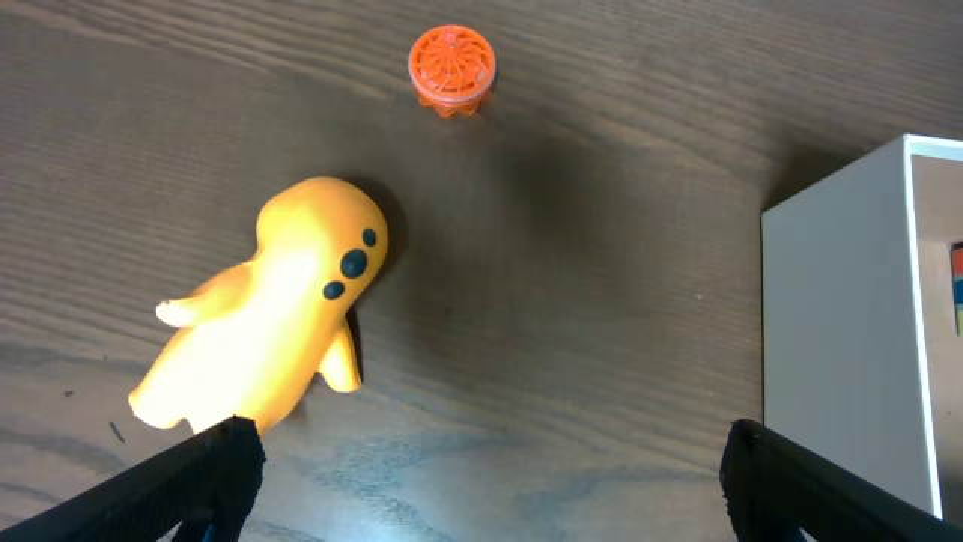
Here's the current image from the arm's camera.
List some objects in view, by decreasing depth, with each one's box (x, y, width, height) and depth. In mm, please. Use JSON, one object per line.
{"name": "orange plastic cap", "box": [409, 24, 88, 93], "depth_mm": 287}
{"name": "yellow ghost toy", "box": [129, 178, 259, 256], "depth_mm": 210}
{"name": "white box", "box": [763, 136, 200, 382], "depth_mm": 207}

